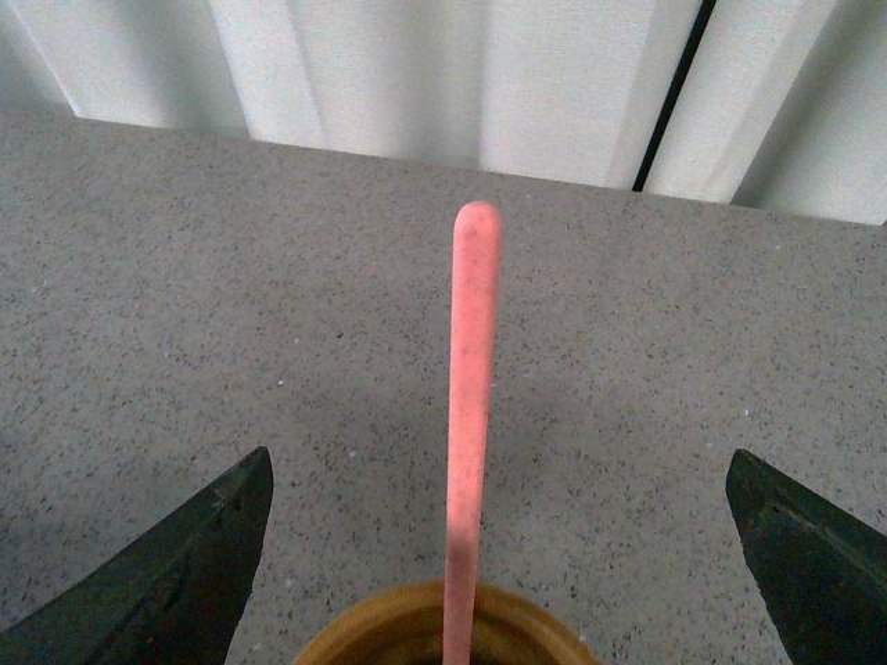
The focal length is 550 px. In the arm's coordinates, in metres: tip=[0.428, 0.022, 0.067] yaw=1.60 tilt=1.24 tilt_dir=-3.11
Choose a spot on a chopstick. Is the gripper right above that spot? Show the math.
Chopstick: at (470, 416)
Where the gripper would land: (487, 463)
Error right in the picture ≈ -0.004 m
Error up in the picture ≈ 0.001 m
Picture right, in the arm's axes = (cos(yaw), sin(yaw)) = (cos(1.60), sin(1.60)) = (-0.029, 1.000)
Picture up, in the arm's axes = (-sin(yaw), cos(yaw)) = (-1.000, -0.029)
Move = error right · picture right + error up · picture up = -0.004 · (-0.029, 1.000) + 0.001 · (-1.000, -0.029) = (-0.001, -0.004) m
New position = tip + move = (0.428, 0.022) + (-0.001, -0.004) = (0.427, 0.018) m
Length of the move = √((-0.001)² + (-0.004)²) = 0.004 m
Lined up (within 0.02 m)? 0.004 < 0.02, so yes
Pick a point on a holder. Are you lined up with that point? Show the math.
Holder: at (365, 631)
Where the gripper would land: (487, 463)
Error right in the picture ≈ -0.025 m
Error up in the picture ≈ -0.020 m
Picture right, in the arm's axes = (cos(yaw), sin(yaw)) = (cos(1.60), sin(1.60)) = (-0.029, 1.000)
Picture up, in the arm's axes = (-sin(yaw), cos(yaw)) = (-1.000, -0.029)
Move = error right · picture right + error up · picture up = -0.025 · (-0.029, 1.000) + (-0.020) · (-1.000, -0.029) = (0.021, -0.024) m
New position = tip + move = (0.428, 0.022) + (0.021, -0.024) = (0.449, -0.002) m
Length of the move = √(0.021² + (-0.024)²) = 0.032 m
Lined up (within 0.02 m)? 0.032 ≥ 0.02, so no
